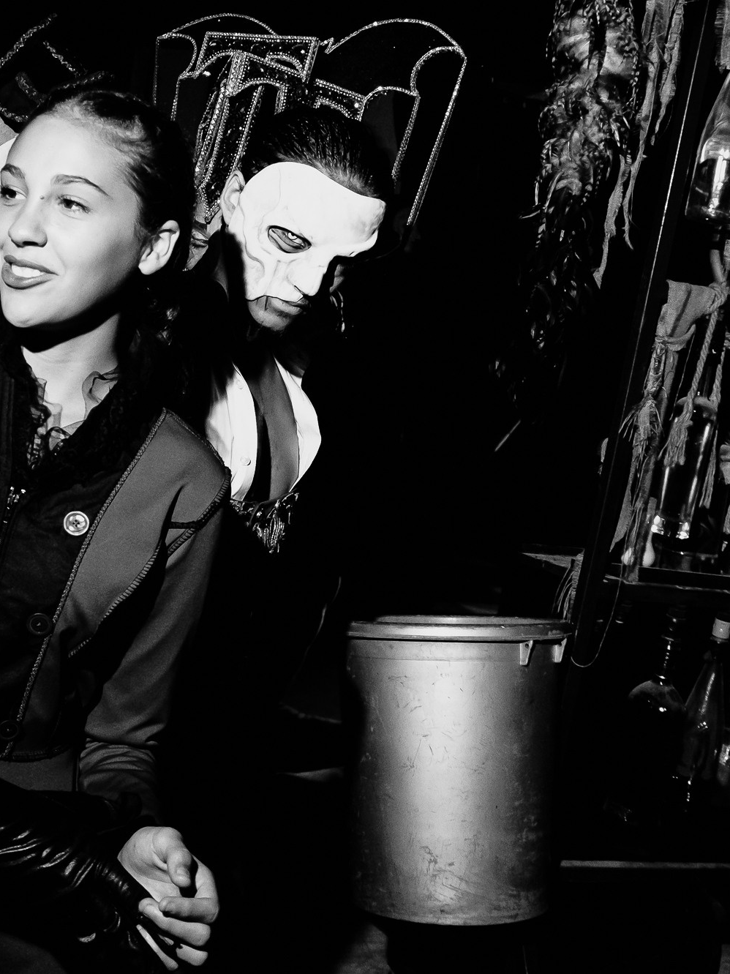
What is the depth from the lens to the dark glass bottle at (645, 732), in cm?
213.9
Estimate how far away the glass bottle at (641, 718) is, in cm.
213.9
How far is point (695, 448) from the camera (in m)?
2.061
